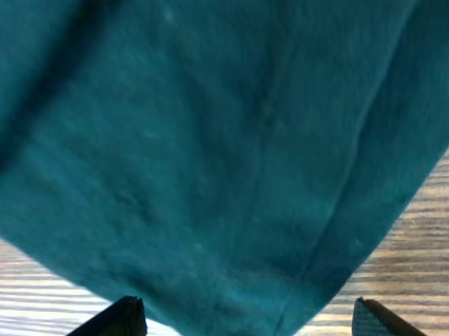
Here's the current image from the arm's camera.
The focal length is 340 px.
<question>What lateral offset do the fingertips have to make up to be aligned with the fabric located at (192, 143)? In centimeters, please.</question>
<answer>Roughly 1.5 centimeters left.</answer>
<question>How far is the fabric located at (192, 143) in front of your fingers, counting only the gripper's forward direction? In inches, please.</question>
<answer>0.7 inches forward.</answer>
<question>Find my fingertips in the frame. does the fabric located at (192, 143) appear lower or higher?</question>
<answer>In the frame, the fabric located at (192, 143) appears higher than the fingertips.</answer>
